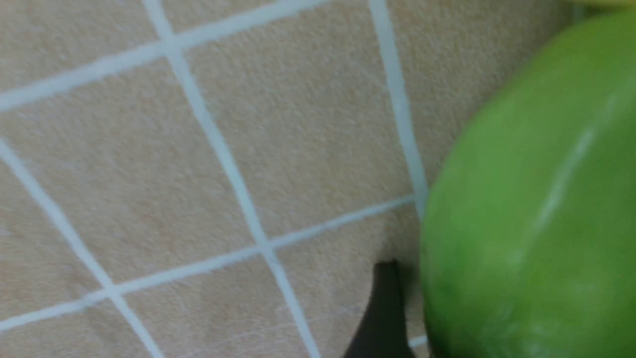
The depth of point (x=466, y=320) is 7.8 cm.
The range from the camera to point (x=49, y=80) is 8.6 cm.
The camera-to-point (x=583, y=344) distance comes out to 7.1 cm.
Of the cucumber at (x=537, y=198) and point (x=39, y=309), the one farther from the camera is point (x=39, y=309).
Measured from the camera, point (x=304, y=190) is 10.4 cm away.
